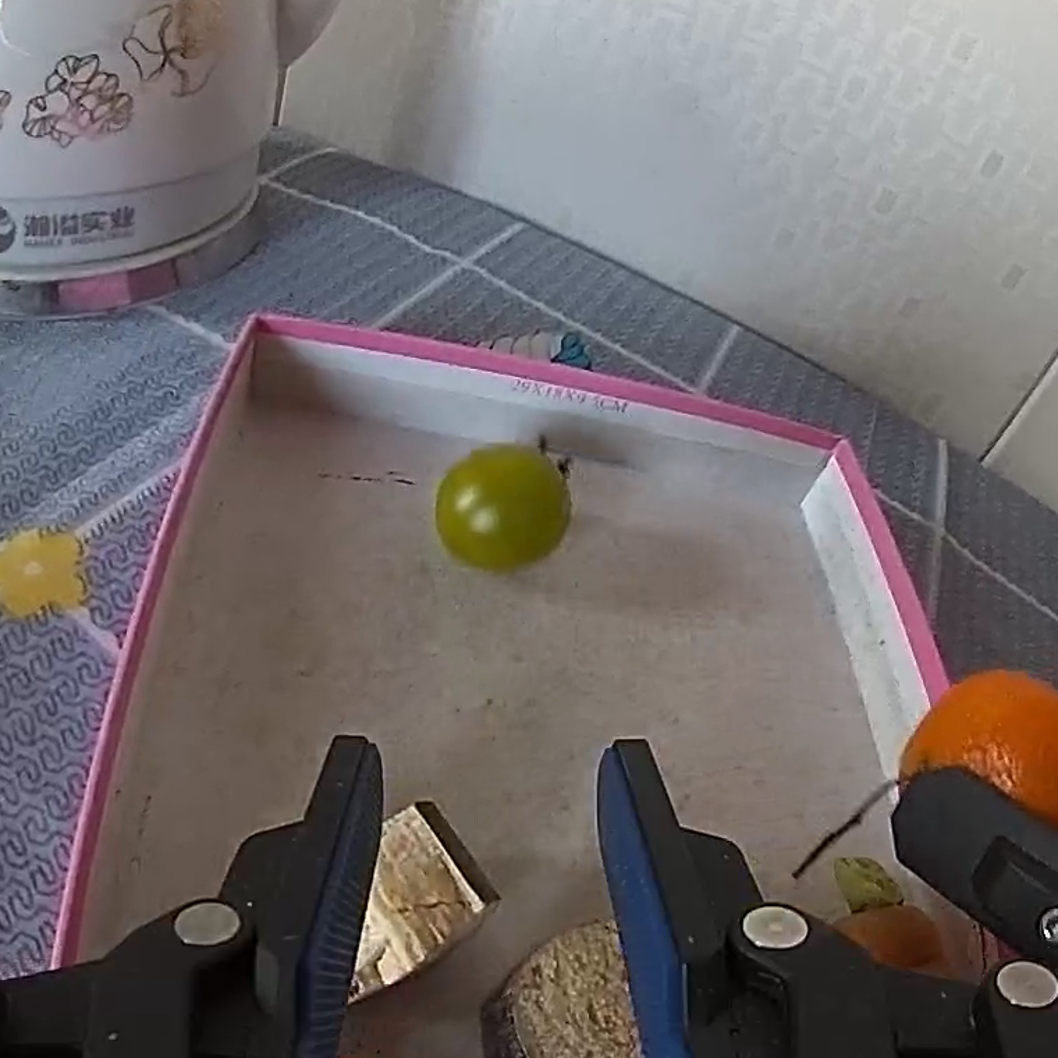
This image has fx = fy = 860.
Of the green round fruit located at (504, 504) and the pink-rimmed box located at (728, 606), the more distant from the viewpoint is the pink-rimmed box.
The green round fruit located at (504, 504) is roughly 33 mm across.
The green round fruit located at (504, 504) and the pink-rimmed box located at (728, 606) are 76 mm apart.
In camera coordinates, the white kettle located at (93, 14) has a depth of 192 mm.
